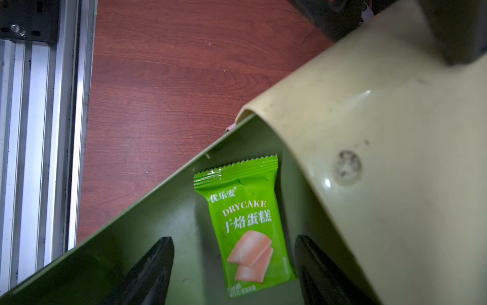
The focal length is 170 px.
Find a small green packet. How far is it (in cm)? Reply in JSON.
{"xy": [236, 186], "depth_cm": 10.7}
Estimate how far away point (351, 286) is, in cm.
6.6
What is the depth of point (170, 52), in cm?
26.1
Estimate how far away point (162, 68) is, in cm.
25.9
